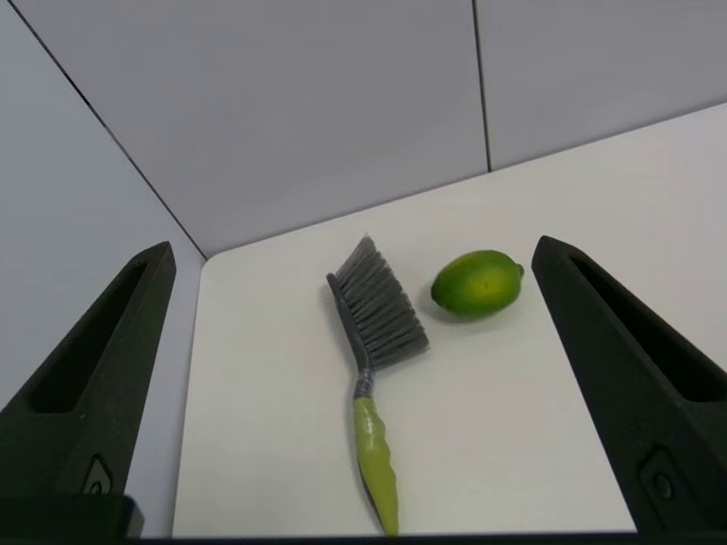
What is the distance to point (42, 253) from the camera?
1.248ft

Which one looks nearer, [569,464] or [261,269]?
[569,464]

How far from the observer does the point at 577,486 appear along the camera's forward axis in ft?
1.296

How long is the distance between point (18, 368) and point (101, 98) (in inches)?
11.60

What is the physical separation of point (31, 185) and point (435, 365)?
401 millimetres

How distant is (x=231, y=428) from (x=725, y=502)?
19.54 inches

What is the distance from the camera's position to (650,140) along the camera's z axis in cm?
61.6

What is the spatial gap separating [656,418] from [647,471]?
11mm

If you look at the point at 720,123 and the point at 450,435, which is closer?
the point at 450,435

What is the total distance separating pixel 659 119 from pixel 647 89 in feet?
0.181

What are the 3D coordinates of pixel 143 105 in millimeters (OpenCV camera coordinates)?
(-235, -178, 503)

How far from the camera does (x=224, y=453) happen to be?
1.604ft

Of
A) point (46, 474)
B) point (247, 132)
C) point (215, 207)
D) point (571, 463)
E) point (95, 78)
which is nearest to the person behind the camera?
point (46, 474)

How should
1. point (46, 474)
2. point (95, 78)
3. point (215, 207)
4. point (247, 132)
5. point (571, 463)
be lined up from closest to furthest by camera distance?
point (46, 474) < point (571, 463) < point (95, 78) < point (247, 132) < point (215, 207)

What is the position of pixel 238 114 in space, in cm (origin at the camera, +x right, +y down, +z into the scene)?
(-13.9, -17.4, 53.0)

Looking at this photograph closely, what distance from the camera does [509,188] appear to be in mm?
625

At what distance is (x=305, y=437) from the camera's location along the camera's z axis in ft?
1.575

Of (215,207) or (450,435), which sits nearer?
(450,435)

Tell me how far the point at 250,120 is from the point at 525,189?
1.117 ft

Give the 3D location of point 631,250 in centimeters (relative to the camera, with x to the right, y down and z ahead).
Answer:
(27.3, -2.2, 52.3)

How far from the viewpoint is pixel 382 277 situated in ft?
1.649

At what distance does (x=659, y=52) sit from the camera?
21.99 inches

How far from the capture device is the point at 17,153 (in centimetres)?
37.9
